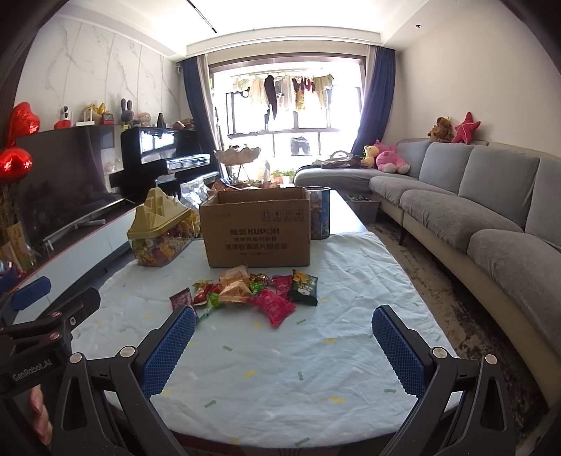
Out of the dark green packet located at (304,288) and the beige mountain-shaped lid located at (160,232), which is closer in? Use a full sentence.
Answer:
Comparing the dark green packet located at (304,288) with the beige mountain-shaped lid located at (160,232), the nearer to the camera is the dark green packet.
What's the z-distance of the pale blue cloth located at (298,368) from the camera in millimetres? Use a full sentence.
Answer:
The range from the camera to the pale blue cloth located at (298,368) is 236 mm.
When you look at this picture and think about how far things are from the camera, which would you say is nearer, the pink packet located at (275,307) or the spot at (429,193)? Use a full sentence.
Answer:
In the comparison between the pink packet located at (275,307) and the spot at (429,193), the closer to the camera is the pink packet located at (275,307).
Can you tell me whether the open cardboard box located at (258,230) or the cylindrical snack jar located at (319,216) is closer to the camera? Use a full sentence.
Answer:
Depth-wise, of the open cardboard box located at (258,230) and the cylindrical snack jar located at (319,216), the nearer is the open cardboard box.
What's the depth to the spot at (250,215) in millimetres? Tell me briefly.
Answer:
The depth of the spot at (250,215) is 421 mm.
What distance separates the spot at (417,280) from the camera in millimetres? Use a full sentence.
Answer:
The camera's distance to the spot at (417,280) comes out to 1007 mm.
